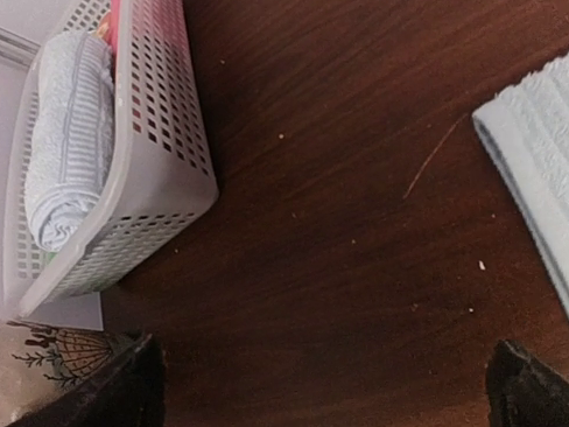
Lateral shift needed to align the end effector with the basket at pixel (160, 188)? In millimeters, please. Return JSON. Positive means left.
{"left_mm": 97}
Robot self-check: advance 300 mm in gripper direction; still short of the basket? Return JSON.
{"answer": false}
